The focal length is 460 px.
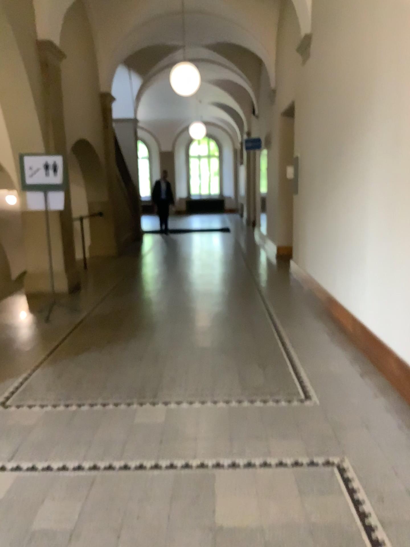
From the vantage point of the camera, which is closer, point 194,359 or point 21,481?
point 21,481

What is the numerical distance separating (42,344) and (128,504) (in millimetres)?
2620

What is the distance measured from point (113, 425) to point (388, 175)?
8.41 ft

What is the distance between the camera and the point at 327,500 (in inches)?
85.7

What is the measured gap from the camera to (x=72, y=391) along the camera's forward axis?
3424 millimetres

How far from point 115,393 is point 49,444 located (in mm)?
732

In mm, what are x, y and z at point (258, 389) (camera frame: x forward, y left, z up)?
(3420, -400, -894)

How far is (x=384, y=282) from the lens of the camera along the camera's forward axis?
3523mm

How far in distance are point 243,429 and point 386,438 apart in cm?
84

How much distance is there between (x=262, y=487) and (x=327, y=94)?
4.10 metres

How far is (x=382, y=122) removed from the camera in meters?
3.44

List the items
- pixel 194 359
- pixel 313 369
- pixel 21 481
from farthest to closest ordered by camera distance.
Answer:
pixel 194 359 > pixel 313 369 > pixel 21 481

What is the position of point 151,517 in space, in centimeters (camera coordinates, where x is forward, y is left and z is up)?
(208, 23, -112)

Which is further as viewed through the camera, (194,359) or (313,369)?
(194,359)

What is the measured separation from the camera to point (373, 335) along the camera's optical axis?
3701 mm

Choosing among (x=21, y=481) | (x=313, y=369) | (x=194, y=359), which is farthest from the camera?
(x=194, y=359)

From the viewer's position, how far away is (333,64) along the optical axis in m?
4.72

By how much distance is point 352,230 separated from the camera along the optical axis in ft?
13.8

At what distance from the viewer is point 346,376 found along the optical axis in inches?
144

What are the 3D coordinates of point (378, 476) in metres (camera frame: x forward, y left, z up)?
(2.36, -0.89, -1.06)

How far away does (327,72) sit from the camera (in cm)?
496

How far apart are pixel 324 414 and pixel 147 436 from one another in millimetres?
1155
